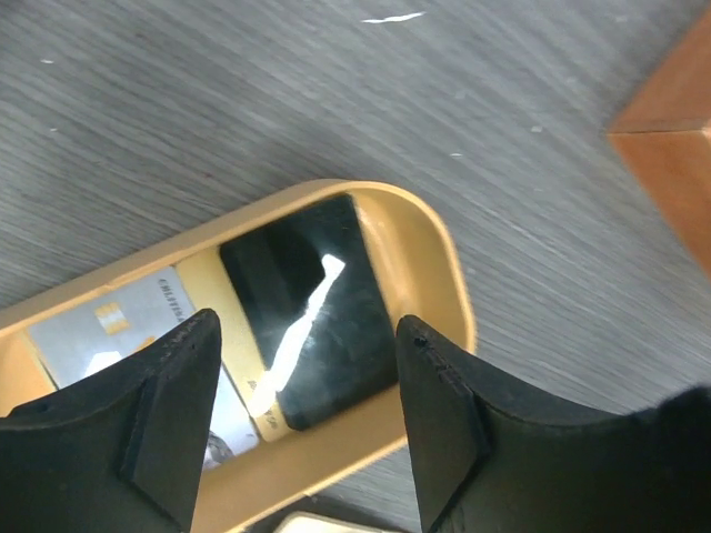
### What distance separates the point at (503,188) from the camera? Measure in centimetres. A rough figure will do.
Around 22 centimetres.

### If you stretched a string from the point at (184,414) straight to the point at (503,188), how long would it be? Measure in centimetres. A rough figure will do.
The distance is about 17 centimetres.

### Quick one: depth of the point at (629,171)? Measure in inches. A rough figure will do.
Close to 10 inches.

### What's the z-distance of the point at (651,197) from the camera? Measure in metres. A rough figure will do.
About 0.25 metres.

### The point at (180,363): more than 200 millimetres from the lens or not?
No.

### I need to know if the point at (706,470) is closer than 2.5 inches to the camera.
Yes.

